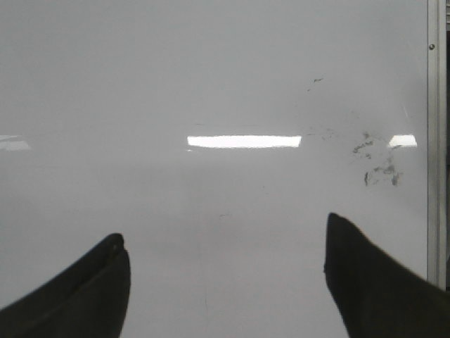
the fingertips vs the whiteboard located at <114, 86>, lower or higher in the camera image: lower
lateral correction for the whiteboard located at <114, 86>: left
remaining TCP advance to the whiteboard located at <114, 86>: 28.1 centimetres
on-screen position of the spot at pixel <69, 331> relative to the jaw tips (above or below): below
